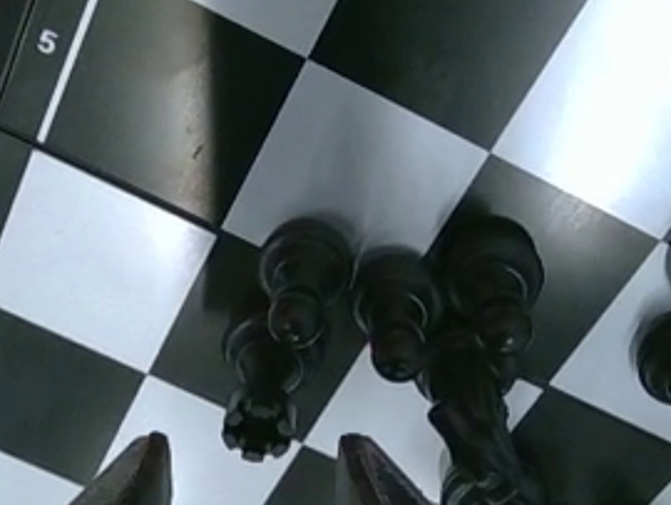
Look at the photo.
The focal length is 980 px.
Input: Which is the far one, point (560, 105) or point (393, 396)?
1) point (393, 396)
2) point (560, 105)
Output: 1) point (393, 396)
Input: Distance of point (296, 304) from the lens?
1) 29.6 cm
2) 14.3 cm
Output: 2) 14.3 cm
Input: What is the true 3D distance from point (560, 105) to point (75, 123)?
1) 7.4 cm
2) 30.4 cm
3) 15.0 cm
Output: 1) 7.4 cm
Input: Along the viewing direction, how far away is point (416, 252)?
1) 16.1 cm
2) 8.8 cm
Output: 1) 16.1 cm
